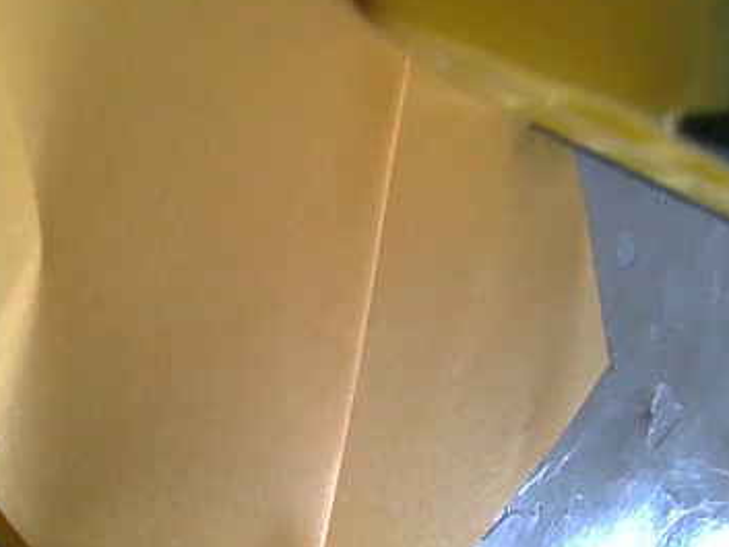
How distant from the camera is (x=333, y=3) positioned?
0.284ft

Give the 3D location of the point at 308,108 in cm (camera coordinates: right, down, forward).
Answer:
(-0.6, -1.7, 8.5)

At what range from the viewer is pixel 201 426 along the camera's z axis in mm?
79

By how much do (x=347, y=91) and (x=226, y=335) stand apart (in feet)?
0.097

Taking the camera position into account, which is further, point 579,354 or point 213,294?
point 579,354

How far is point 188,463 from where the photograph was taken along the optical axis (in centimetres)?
7.8

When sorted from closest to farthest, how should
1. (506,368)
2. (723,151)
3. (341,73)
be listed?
(723,151), (341,73), (506,368)

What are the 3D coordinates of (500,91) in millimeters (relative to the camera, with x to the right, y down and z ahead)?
(15, -20, 96)

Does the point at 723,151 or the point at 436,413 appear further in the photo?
the point at 436,413

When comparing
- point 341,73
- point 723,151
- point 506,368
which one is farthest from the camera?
point 506,368

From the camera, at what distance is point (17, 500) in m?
0.065

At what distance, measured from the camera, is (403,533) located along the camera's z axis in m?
0.107

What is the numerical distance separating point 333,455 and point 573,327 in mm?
56

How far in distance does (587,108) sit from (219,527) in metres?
0.055

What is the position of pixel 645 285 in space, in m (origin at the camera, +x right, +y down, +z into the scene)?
(0.052, 0.003, 0.156)

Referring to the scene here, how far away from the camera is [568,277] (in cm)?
13.1

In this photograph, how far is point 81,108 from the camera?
67 mm

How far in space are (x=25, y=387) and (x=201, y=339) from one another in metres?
0.018

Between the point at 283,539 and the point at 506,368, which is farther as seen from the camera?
the point at 506,368

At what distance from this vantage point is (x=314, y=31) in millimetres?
85

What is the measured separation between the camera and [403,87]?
96 mm
